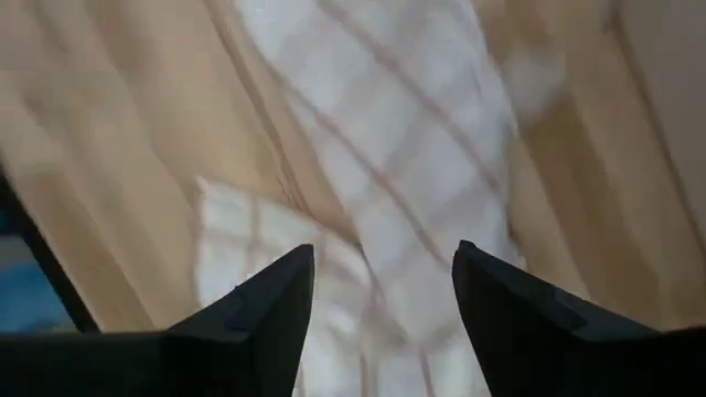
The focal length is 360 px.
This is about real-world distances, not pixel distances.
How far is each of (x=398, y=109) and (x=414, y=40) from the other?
0.168 ft

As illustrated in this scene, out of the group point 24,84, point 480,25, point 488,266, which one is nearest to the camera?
point 488,266

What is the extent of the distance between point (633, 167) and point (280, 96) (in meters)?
0.27

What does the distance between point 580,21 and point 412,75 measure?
123mm

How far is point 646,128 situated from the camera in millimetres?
254

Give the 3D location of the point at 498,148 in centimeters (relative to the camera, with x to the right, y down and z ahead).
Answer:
(10.9, -3.8, 26.8)

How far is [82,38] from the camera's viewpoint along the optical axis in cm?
28.7

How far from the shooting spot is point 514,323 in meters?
0.07

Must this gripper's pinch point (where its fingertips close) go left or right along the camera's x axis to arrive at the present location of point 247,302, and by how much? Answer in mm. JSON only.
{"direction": "left", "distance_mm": 30}

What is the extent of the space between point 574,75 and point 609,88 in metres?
0.03

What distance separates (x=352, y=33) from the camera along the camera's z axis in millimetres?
265

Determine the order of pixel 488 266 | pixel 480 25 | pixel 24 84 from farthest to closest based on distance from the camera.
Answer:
pixel 24 84
pixel 480 25
pixel 488 266

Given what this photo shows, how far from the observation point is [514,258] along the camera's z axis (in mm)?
279

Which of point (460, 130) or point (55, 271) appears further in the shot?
point (55, 271)

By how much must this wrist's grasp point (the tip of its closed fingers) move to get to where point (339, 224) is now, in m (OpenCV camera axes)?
(-0.023, 0.002, 0.180)

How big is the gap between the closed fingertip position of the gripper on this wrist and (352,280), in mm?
181

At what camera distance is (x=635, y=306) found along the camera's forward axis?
27.6cm

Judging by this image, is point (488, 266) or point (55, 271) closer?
point (488, 266)

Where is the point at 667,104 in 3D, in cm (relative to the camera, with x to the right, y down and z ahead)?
(19.8, -6.0, 22.2)

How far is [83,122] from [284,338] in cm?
32.4

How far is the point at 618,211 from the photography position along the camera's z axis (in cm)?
26.7

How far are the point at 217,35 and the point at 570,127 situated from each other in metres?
0.28

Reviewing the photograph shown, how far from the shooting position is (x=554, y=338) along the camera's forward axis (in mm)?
61

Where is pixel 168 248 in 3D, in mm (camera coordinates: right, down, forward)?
(-161, 43, 307)

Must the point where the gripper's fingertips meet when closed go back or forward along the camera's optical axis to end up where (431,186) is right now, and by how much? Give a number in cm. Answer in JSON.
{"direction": "forward", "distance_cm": 16.8}

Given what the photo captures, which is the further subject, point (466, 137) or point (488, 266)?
point (466, 137)

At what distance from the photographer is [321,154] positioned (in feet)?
0.92
